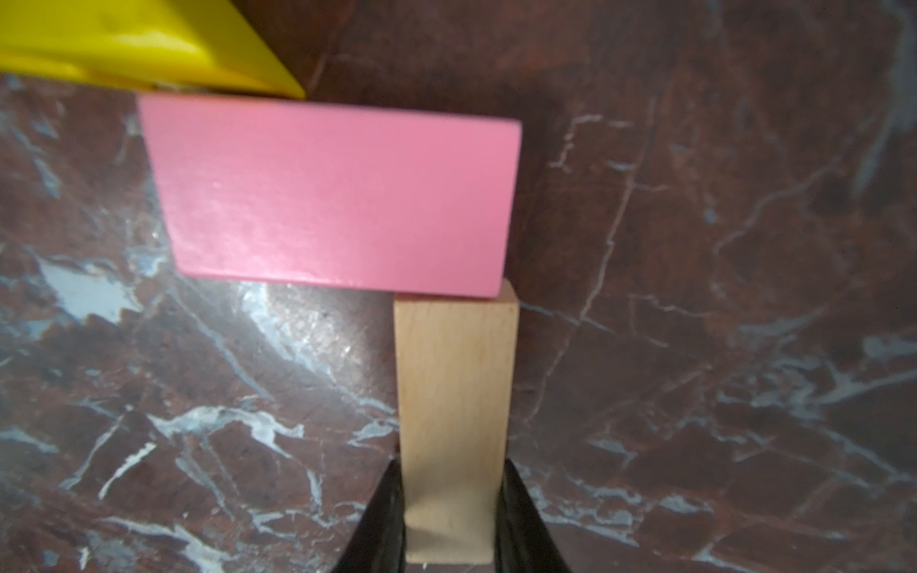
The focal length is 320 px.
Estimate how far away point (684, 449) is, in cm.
9.5
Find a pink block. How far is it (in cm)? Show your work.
Location: (316, 194)
Edges: (156, 182), (510, 208)
Apparent size = √((510 - 156)² + (208 - 182)²) = 355 px
Actual size ≈ 6.0 cm
Distance from the camera = focal length × actual size / apparent size = 320 × 6.0 / 355 = 5.4 cm
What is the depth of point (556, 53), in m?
0.060
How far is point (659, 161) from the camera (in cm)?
6.7
